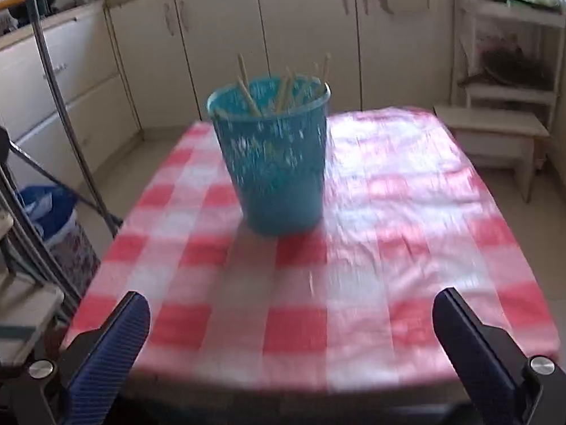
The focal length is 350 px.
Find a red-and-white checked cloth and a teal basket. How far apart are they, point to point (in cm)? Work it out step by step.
Red-and-white checked cloth: pixel (332, 308), depth ≈ 31.9 cm
Teal basket: pixel (271, 153), depth ≈ 35.8 cm
Difference across the image ≈ 16.1 cm
Depth difference = 35.8 - 31.9 = 3.9 cm
Total distance = √(difference across the image² + depth difference²) = √(16.1² + 3.9²) = 16.6 cm
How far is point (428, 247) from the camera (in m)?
0.362
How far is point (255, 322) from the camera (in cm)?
31.3
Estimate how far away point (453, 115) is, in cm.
106.9
